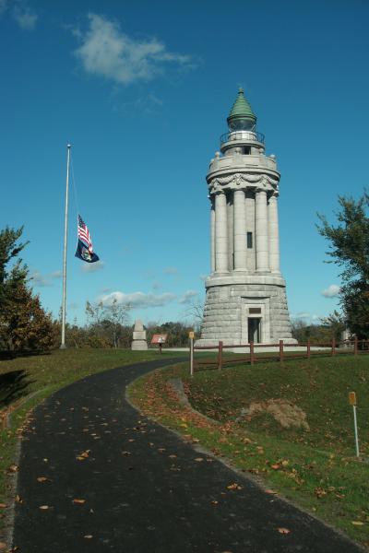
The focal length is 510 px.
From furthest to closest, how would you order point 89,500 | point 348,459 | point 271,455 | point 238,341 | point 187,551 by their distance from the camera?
point 238,341 → point 348,459 → point 271,455 → point 89,500 → point 187,551

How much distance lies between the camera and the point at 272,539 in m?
7.04

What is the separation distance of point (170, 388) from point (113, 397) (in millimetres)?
3580

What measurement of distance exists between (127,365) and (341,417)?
13309 millimetres

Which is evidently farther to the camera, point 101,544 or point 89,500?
point 89,500

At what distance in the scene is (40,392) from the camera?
69.2 ft

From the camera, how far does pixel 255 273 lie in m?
46.9

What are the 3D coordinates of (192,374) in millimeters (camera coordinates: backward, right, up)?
(-25625, 393, -4924)

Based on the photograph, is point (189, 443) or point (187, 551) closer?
point (187, 551)

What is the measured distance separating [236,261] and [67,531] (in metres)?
40.2

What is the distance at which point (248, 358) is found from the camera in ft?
96.9

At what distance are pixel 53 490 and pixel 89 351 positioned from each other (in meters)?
31.9

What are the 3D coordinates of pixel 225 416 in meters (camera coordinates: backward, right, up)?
(-21.83, 1.75, -5.97)

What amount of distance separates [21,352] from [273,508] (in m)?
36.5

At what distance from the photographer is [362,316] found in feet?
148

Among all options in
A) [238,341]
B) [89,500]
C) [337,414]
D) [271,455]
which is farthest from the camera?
[238,341]

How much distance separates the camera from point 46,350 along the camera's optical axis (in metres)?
41.7

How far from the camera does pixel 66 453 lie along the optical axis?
38.1 feet

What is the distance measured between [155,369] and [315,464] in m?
17.6

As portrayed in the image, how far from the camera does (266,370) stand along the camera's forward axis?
2750cm

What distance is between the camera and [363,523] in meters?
7.72

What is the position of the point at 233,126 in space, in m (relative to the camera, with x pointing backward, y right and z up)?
(-51.91, 5.01, 15.22)
